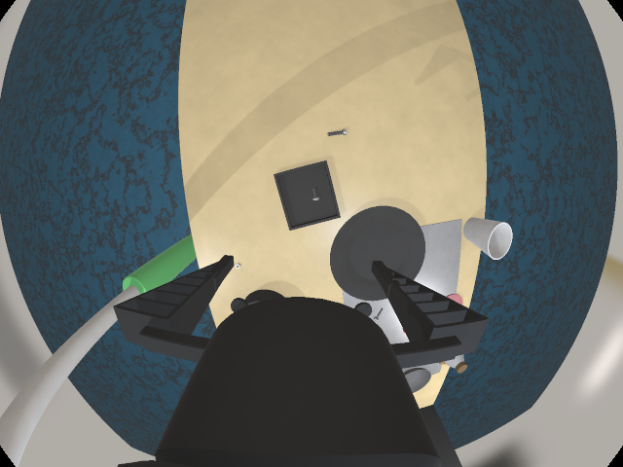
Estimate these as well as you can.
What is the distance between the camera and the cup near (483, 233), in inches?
The camera is 15.3 inches from the cup near (483, 233).

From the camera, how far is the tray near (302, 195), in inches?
17.3 inches or so.

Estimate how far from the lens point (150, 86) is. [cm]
Estimated at 99.7 centimeters.

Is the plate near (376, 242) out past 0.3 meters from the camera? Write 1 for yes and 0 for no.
1

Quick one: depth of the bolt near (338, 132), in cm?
Looks like 40.4 centimeters.

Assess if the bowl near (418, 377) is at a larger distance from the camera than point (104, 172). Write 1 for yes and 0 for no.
0

